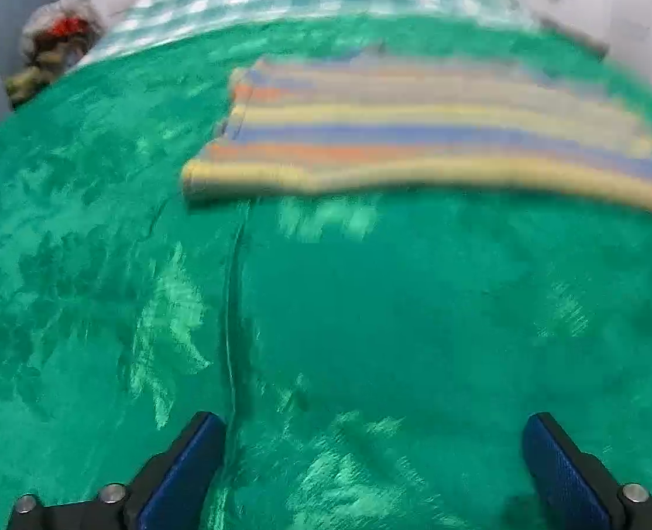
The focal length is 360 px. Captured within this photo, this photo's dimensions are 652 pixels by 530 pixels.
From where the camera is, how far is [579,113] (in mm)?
226

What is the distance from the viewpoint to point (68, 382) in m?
0.10

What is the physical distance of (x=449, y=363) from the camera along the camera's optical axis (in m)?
0.10

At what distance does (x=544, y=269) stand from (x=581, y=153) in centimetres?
11.7

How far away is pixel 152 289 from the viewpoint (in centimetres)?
13.5

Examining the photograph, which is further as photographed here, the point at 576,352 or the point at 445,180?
the point at 445,180

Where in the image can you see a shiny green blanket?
(378,334)

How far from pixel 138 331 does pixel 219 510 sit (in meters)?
0.07

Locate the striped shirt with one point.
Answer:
(436, 129)

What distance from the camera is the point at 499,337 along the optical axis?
10.7cm

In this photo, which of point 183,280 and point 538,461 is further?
point 183,280

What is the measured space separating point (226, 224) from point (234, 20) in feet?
3.84

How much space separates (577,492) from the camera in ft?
0.18

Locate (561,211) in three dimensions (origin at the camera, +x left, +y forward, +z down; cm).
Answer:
(-11.6, 15.1, -3.1)

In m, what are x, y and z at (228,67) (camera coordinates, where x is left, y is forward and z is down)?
(0.127, 0.392, -0.249)

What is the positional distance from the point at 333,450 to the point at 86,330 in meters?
0.11

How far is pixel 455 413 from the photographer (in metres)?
0.09

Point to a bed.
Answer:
[85,275]

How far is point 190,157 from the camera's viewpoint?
0.21 meters

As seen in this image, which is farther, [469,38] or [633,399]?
[469,38]
